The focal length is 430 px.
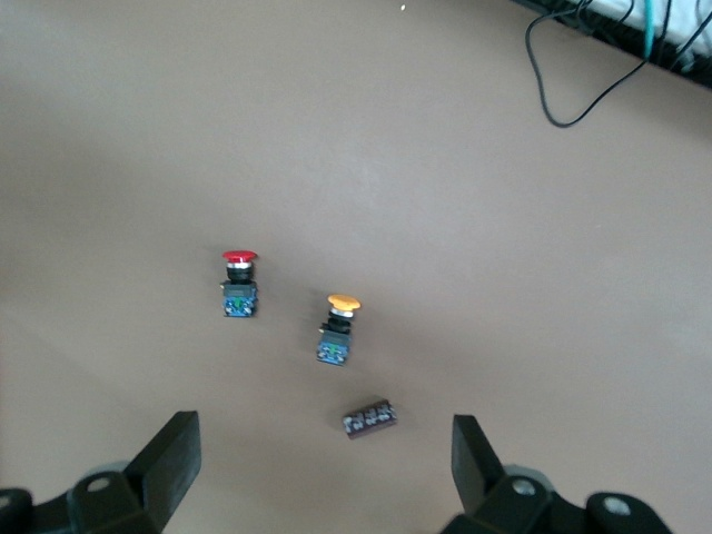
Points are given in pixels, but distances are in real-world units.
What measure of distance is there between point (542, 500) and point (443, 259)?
0.440m

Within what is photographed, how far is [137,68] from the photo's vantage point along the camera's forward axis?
523 mm

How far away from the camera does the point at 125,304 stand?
54.8 cm

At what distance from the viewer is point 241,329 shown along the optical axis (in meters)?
0.546

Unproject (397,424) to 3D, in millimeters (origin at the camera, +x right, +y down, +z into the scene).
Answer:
(50, 199, 549)

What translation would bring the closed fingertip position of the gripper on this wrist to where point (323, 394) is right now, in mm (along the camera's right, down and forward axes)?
(-35, 101, 386)

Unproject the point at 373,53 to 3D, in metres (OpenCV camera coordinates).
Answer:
(0.017, -0.257, 0.513)

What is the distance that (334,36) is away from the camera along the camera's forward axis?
51.3 centimetres

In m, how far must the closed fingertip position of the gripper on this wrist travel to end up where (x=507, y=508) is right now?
0.080

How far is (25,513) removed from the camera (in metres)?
0.099

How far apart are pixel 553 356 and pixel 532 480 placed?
1.564 ft

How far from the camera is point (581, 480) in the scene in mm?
548

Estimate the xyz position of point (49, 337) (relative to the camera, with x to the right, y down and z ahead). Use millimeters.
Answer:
(-402, 90, 554)

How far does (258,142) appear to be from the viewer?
526mm

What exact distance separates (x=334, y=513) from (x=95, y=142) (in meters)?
0.563

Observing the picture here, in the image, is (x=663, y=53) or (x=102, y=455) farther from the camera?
(x=102, y=455)

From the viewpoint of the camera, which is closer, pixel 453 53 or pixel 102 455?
pixel 453 53

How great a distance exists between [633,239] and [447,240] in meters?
0.227

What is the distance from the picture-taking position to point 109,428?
562mm

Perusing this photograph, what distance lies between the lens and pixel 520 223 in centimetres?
52.4

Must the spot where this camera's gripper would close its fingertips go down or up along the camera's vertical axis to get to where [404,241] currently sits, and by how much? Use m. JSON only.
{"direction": "up", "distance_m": 0.093}

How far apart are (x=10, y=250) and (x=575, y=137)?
721 millimetres

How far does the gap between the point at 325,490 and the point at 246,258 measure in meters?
0.318

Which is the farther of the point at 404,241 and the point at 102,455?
the point at 102,455

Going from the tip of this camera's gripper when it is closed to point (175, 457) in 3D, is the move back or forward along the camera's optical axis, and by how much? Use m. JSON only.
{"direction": "back", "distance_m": 0.035}
